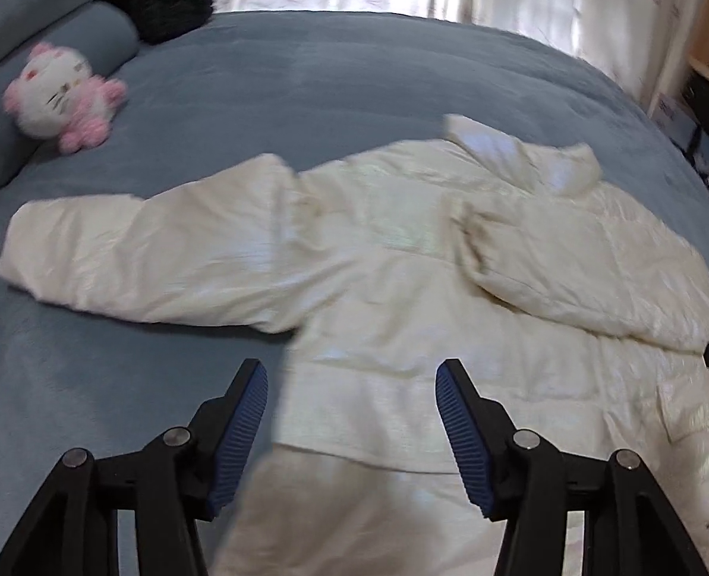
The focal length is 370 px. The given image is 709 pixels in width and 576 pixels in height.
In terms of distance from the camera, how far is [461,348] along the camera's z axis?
0.267m

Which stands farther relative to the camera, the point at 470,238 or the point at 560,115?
the point at 560,115

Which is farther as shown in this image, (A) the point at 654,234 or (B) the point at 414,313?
(A) the point at 654,234

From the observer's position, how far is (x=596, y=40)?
34.67 inches

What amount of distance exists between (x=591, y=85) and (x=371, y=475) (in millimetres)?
1079

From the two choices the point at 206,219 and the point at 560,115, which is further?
the point at 560,115

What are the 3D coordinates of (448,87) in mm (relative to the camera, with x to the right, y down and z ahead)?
(178, -371, 590)

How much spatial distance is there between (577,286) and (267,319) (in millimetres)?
272

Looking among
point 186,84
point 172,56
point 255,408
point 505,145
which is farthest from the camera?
point 172,56

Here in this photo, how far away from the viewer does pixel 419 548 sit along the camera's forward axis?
18.2 centimetres

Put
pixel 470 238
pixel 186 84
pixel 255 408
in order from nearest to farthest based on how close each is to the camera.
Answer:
1. pixel 255 408
2. pixel 470 238
3. pixel 186 84

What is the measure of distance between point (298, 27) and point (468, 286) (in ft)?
2.850

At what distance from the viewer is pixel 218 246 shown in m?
0.290

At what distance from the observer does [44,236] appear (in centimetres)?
29.9

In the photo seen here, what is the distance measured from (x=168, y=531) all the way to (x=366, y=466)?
178 mm

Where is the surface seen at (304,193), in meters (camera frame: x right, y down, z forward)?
(-0.048, -0.091, 0.342)

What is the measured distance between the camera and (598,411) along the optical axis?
9.57 inches

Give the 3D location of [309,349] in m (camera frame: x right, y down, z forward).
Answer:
(-0.031, 0.043, 0.251)

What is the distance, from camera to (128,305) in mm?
271

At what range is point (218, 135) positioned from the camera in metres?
0.460

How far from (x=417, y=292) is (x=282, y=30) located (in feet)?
2.800

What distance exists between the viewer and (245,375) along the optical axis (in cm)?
10.3

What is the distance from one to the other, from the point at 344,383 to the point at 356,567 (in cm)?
12.3
